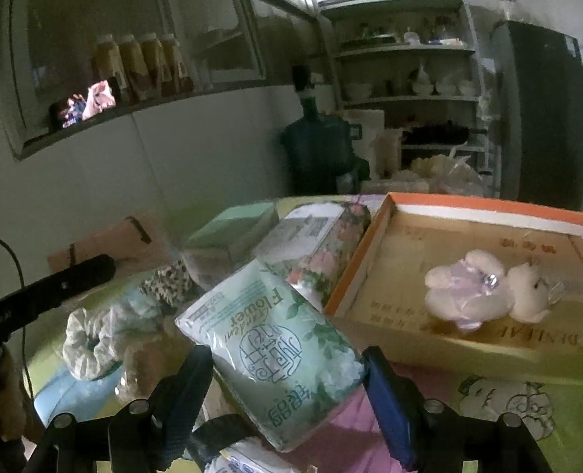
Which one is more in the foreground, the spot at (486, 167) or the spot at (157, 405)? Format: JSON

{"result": "spot at (157, 405)"}

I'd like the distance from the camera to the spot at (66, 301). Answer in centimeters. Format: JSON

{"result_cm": 13.4}

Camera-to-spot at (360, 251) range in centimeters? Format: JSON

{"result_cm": 23.6}

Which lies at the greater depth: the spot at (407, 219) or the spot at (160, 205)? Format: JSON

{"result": "spot at (160, 205)"}

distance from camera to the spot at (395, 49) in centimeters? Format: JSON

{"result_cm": 143.5}

